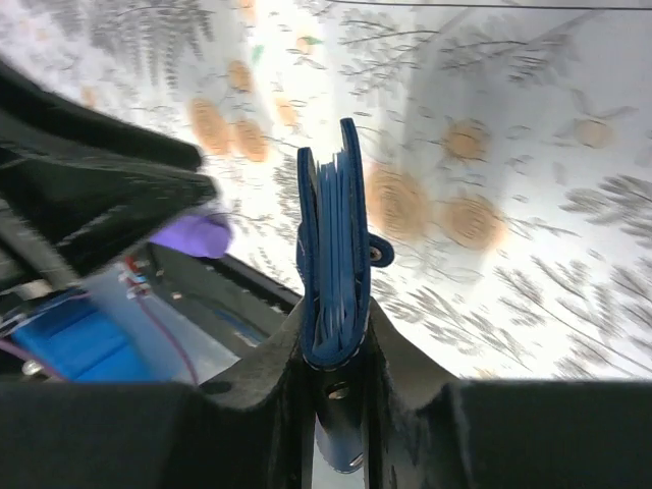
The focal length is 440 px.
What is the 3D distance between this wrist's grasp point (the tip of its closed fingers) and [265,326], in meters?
0.26

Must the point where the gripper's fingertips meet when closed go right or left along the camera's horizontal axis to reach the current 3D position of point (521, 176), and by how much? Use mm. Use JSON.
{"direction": "right", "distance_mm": 73}

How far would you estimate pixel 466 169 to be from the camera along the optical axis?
18.7cm

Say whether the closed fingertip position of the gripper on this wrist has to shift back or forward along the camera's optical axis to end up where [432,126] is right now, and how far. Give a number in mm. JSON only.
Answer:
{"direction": "forward", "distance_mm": 39}

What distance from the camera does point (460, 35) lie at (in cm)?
16.0

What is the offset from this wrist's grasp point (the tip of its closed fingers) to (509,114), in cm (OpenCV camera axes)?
(6.5, -6.9, 1.4)

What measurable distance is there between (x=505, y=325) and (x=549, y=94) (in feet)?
0.38

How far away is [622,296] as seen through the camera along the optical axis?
0.17 metres

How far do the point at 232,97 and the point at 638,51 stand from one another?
0.20 metres

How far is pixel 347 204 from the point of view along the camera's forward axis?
0.393 feet

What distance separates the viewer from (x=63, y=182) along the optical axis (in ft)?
0.63

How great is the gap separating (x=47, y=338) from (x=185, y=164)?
726 millimetres

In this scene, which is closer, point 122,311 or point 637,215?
point 637,215

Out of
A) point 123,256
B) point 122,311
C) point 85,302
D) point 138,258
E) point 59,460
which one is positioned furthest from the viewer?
point 85,302

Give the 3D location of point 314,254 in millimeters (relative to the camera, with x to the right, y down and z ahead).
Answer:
(-3, 3, 117)

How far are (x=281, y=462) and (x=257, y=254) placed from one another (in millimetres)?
292

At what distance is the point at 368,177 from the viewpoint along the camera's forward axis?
0.745ft

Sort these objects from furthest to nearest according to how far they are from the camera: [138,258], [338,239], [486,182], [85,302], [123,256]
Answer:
[85,302]
[138,258]
[123,256]
[486,182]
[338,239]

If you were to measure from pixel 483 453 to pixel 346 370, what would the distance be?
8.0cm

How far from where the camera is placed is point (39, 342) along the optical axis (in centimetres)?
79.1

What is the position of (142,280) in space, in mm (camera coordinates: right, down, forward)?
(-231, 46, 561)

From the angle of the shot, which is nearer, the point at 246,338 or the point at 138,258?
the point at 246,338

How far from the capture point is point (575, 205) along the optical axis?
164 mm

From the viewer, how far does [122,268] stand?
0.60 m

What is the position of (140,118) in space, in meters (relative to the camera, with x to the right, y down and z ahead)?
(-0.148, -0.100, 0.356)

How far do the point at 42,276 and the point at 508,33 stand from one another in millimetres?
215

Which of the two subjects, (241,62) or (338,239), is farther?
(241,62)
